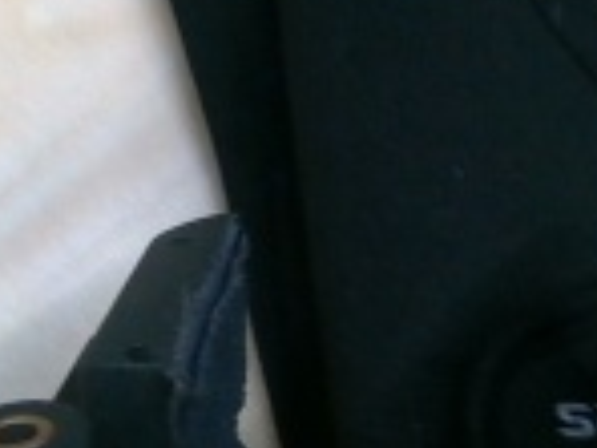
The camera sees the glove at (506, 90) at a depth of 13.9 cm.
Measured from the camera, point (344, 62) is 13.8 cm away.
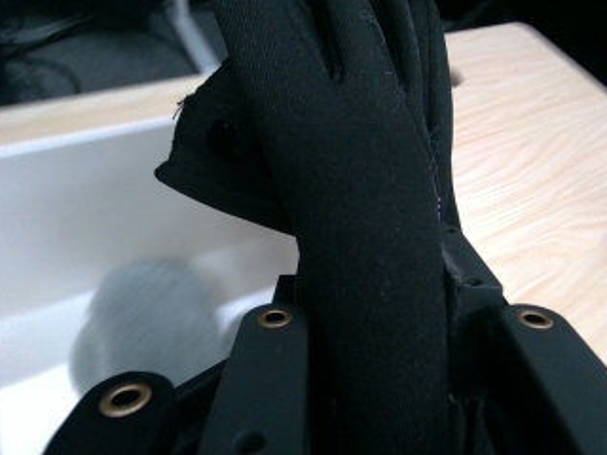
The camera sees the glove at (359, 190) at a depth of 7.0 cm.
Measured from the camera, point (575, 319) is 35.8 cm away.
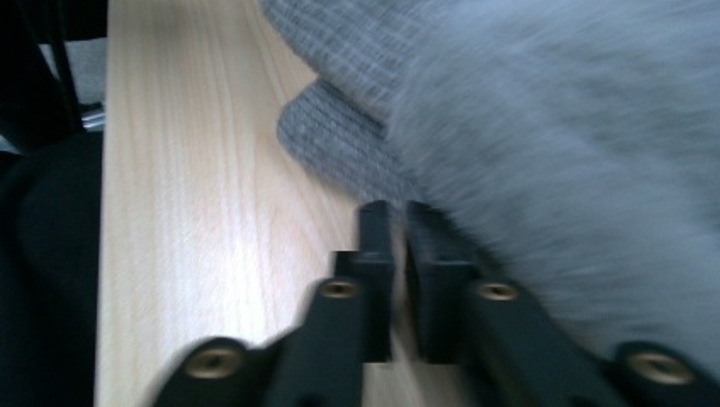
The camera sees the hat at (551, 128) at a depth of 8.9 cm.
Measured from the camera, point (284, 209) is 14.5 cm away.
